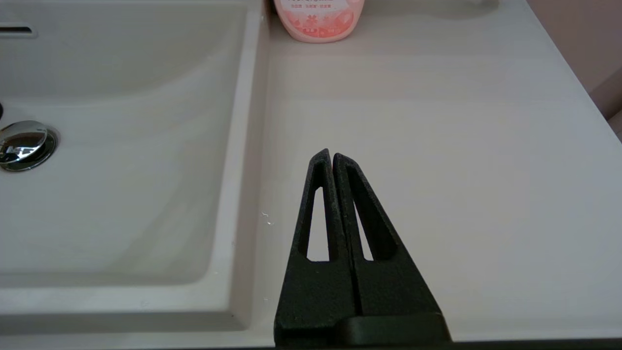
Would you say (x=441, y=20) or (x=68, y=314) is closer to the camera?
(x=68, y=314)

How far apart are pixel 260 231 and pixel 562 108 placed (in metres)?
0.355

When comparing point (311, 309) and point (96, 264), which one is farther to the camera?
point (96, 264)

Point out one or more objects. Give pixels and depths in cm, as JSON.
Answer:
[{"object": "counter", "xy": [437, 145], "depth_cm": 32.3}, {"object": "basin", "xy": [119, 194], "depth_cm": 34.3}]

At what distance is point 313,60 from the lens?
0.387 metres

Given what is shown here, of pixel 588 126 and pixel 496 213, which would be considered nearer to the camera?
pixel 496 213

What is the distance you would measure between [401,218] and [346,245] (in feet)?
0.694

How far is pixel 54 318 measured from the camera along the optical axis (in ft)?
0.615

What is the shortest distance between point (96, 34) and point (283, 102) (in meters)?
0.239

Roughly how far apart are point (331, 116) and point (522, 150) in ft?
0.653

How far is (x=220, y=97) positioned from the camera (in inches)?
14.07

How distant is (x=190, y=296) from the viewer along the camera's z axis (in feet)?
0.607

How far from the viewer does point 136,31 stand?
0.369 m

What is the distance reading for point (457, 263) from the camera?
26.1 cm

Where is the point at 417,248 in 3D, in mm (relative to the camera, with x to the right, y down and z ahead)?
(91, 63, 269)

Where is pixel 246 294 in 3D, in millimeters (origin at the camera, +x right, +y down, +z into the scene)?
(-47, 86, 226)

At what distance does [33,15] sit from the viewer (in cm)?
35.6

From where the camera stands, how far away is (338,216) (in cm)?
9.4
